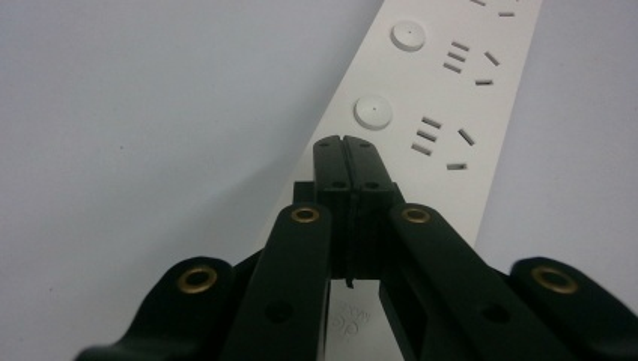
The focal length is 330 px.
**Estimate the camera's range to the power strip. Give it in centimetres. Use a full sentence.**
In camera coordinates, the power strip has a depth of 13.3 cm.

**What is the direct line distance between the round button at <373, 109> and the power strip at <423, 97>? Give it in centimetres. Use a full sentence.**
The Euclidean distance from the round button at <373, 109> to the power strip at <423, 97> measures 2.3 cm.

